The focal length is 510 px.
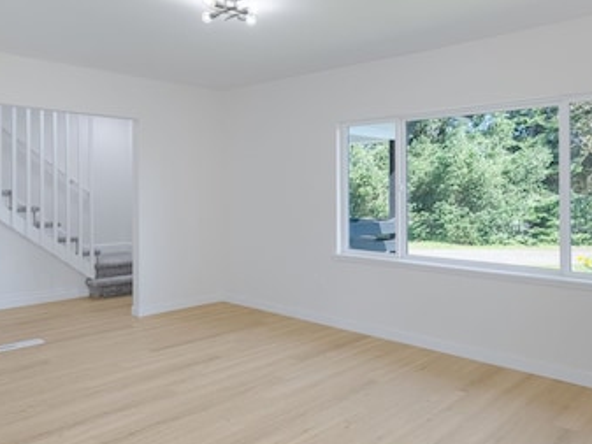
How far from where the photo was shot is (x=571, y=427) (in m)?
2.77

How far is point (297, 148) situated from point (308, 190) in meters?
0.48

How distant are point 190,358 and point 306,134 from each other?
2.50 meters

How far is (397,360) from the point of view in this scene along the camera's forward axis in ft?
13.2

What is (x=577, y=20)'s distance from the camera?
131 inches

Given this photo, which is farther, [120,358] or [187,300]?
[187,300]

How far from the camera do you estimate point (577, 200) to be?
3.48 meters

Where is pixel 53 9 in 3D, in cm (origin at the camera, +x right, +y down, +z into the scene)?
(-158, -141, 363)

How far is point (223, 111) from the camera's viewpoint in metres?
6.43

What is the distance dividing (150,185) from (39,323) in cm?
179

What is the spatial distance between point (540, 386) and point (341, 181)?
265cm

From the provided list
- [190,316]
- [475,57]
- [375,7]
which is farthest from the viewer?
[190,316]

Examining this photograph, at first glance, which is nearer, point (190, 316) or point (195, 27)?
point (195, 27)

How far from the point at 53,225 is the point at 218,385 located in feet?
13.5

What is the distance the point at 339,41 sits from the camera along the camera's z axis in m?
4.10

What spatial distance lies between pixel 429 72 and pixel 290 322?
2.82 meters

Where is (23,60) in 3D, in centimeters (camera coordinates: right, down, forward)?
(-241, -145, 495)

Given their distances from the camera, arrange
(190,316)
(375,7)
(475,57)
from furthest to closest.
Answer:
(190,316)
(475,57)
(375,7)

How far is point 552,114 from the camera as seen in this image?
3.62 meters

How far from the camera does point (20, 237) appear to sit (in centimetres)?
660

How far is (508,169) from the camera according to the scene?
12.9 ft

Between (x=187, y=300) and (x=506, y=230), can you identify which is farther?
(x=187, y=300)

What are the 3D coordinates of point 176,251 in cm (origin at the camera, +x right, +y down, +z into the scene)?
(-133, 35, 610)
